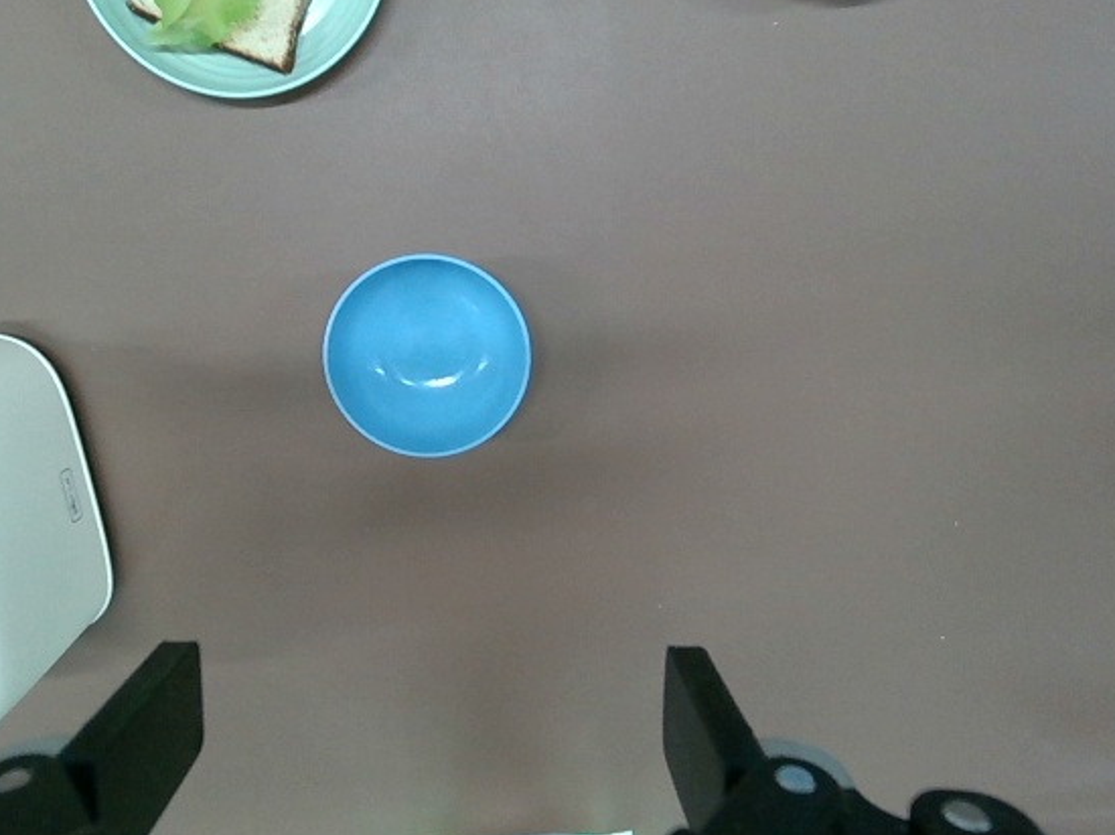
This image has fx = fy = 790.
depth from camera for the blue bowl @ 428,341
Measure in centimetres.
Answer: approximately 54.8 centimetres
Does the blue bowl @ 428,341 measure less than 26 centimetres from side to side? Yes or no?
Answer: yes
